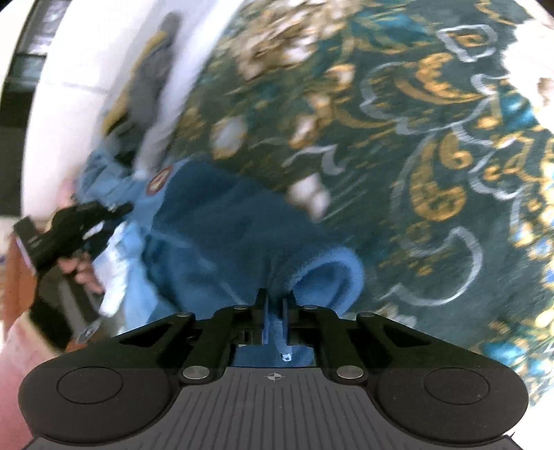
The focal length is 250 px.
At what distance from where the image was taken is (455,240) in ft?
0.51

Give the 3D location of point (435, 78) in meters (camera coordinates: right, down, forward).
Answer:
(0.133, -0.132, 0.154)

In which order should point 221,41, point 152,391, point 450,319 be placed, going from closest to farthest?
1. point 152,391
2. point 450,319
3. point 221,41

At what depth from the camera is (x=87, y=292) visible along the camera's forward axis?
0.27 m

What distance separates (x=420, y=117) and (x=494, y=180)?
3.04 inches

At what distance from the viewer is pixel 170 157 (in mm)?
488

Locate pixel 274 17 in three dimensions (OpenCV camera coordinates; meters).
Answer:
(0.001, -0.331, 0.283)

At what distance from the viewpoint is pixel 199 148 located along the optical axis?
1.333 ft

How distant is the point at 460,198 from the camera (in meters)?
0.15

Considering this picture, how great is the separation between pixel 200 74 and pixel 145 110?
127mm

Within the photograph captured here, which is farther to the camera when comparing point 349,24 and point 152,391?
point 349,24

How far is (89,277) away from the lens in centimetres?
27.3

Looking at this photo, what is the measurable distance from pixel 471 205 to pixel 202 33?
50.0 cm

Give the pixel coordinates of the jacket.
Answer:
[222,239]

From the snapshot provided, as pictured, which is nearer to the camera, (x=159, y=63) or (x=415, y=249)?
(x=415, y=249)

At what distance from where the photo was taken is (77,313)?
24.1 centimetres

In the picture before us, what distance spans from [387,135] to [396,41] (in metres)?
0.10

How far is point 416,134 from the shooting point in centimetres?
17.3
